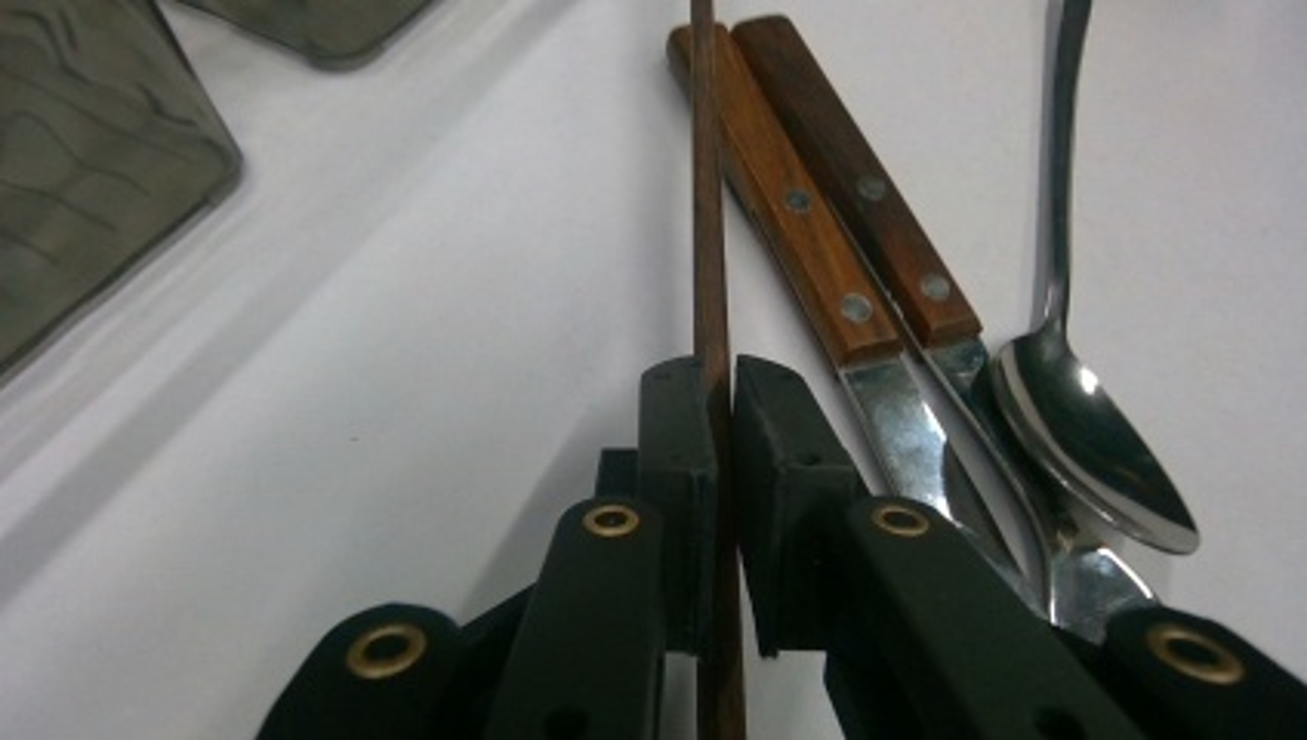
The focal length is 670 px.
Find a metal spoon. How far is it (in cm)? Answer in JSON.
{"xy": [1065, 417], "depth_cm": 11.2}
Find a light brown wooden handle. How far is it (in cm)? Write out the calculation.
Position in the image: (775, 186)
Edges: (754, 220), (812, 186)
Size in the image = √((812 - 754)² + (220 - 186)²) = 67 px
Actual size ≈ 1.4 cm
Depth = focal length · actual size / size in the image = 670 · 1.4 / 67 = 14.0 cm
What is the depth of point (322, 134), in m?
0.150
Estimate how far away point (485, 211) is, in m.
0.143
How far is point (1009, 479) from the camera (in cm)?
11.7
